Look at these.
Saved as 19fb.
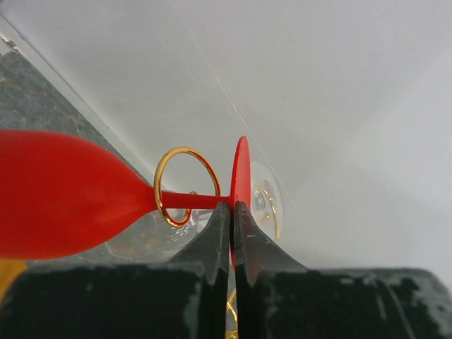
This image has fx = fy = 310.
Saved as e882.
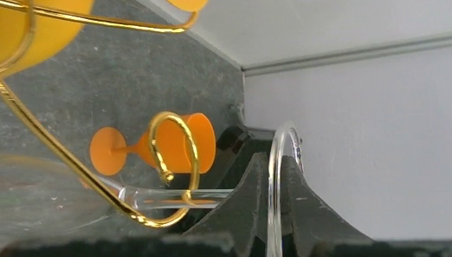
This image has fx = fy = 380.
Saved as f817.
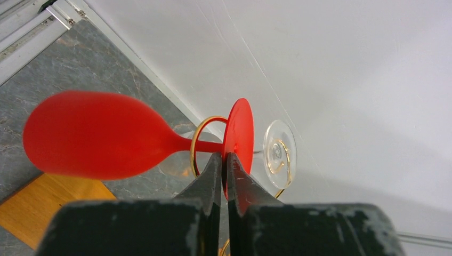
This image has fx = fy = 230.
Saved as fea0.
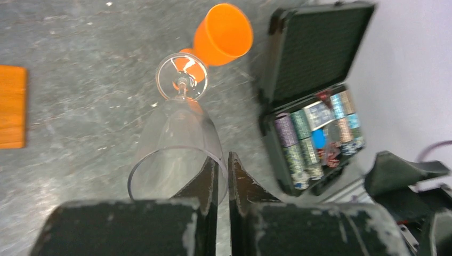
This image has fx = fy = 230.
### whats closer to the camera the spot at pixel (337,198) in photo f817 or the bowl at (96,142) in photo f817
The bowl at (96,142) in photo f817

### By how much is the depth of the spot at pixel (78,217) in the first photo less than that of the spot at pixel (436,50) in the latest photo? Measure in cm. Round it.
41 centimetres

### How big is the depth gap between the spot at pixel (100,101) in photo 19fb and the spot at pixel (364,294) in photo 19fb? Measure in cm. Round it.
50 centimetres

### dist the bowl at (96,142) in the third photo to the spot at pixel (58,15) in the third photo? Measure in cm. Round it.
38 centimetres

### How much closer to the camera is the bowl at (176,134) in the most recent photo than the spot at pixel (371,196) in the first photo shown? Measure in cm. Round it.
43 centimetres

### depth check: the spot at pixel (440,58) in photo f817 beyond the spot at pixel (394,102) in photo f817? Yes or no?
No

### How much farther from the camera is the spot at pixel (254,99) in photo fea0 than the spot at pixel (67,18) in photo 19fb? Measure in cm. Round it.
14 centimetres

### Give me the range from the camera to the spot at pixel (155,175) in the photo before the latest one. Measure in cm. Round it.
50 centimetres

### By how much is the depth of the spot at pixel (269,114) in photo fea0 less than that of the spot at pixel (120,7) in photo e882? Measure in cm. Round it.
13 centimetres

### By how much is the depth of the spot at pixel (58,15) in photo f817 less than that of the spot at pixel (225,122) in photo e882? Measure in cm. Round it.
57 centimetres

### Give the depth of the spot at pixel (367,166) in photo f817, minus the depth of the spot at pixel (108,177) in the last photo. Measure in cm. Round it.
21 centimetres

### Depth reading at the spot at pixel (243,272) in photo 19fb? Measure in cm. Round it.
7 centimetres

